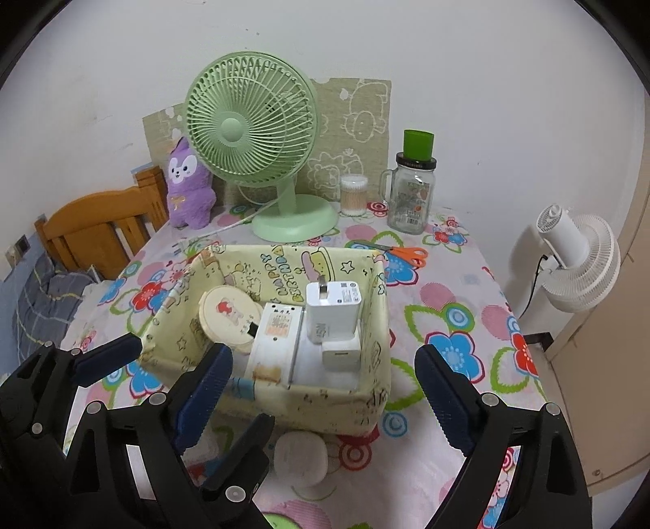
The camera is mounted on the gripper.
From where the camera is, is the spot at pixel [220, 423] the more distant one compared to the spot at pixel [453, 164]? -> No
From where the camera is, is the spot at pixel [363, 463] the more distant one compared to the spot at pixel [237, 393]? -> Yes
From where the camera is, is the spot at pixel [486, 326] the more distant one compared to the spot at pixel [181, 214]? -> No
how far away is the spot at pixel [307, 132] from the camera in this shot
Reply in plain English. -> Somewhere near 28.7 centimetres.
